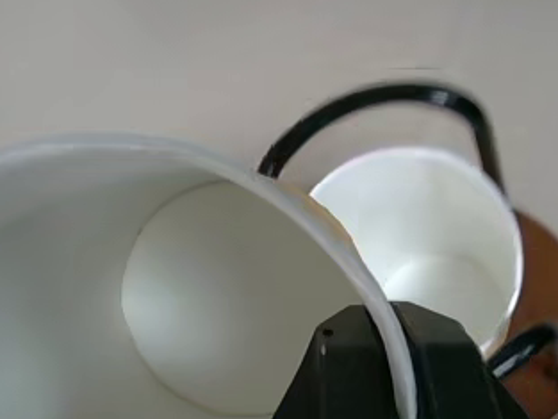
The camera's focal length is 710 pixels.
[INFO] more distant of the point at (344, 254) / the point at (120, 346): The point at (120, 346).
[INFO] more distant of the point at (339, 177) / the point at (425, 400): The point at (339, 177).
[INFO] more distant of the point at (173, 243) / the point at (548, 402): The point at (548, 402).
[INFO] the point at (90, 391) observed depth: 5.4 inches.
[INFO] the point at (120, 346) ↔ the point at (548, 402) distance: 7.1 inches.
